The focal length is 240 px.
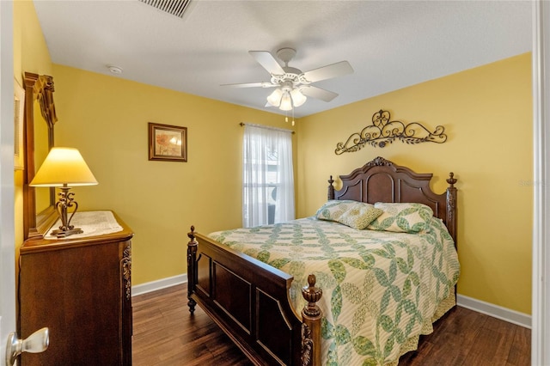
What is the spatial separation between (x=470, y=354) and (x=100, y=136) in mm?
4022

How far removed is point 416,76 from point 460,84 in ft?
1.49

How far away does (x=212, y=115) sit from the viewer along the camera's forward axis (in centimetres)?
357

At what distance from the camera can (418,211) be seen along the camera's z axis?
2.55 meters

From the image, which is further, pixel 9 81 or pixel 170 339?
pixel 170 339

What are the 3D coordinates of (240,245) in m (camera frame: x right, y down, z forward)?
(-0.29, 0.53, 2.07)

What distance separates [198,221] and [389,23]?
10.0ft

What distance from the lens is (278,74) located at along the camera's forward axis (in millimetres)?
2025

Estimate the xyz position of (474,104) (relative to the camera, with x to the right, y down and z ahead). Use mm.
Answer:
(2116, -833, 2586)

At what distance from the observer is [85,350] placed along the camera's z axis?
137 cm

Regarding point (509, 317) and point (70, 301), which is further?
point (509, 317)

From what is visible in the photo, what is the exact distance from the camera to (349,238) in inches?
91.0

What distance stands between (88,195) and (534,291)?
3.35 m

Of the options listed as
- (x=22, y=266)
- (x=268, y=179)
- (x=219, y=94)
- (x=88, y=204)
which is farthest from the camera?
(x=268, y=179)

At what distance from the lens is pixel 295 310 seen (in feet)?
4.59

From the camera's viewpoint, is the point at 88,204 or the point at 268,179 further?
the point at 268,179

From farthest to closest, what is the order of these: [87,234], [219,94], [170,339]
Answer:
[219,94] > [170,339] > [87,234]

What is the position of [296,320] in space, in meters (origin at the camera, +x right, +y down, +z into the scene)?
(0.12, 0.77, 1.36)

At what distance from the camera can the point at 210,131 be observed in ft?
11.6

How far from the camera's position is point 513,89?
2350 millimetres

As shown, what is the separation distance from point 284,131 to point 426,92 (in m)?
2.18

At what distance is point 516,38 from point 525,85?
501mm

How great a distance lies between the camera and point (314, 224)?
9.88ft
